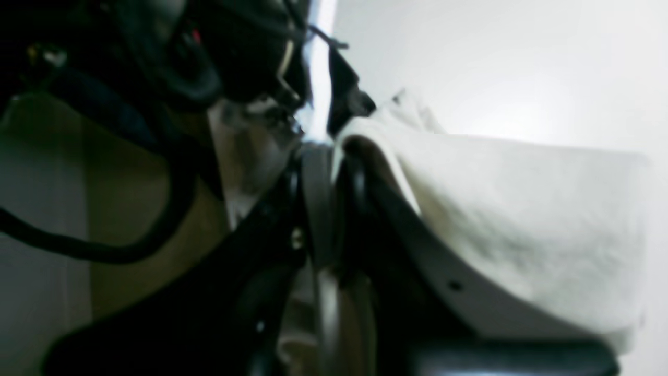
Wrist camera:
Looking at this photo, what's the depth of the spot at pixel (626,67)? The depth is 20.4cm.
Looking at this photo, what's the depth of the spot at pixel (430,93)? The depth is 23.0cm.
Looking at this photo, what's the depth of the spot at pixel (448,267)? The depth is 6.1cm.
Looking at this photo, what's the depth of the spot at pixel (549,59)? The depth is 21.6cm.
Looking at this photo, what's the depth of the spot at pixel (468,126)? The depth is 22.1cm.
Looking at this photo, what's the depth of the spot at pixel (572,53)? The depth is 21.4cm.
